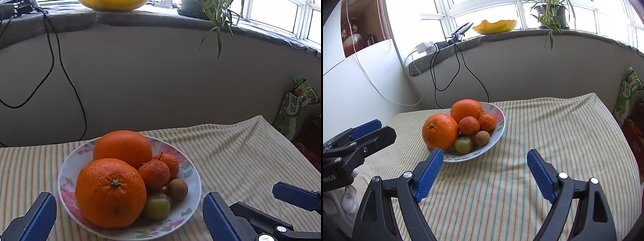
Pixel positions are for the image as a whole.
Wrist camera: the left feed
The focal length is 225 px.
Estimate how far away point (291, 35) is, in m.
1.373
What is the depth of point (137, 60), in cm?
51.2
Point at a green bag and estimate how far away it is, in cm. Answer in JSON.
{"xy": [296, 104], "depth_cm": 66.2}
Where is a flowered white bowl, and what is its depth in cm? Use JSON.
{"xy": [189, 206], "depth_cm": 24.2}
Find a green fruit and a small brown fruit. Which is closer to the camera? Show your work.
Green fruit: pixel (158, 208), depth: about 22.9 cm
Small brown fruit: pixel (178, 189), depth: about 25.3 cm
Compare the depths: 22.9 < 25.3
Answer: green fruit
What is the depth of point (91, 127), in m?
0.589
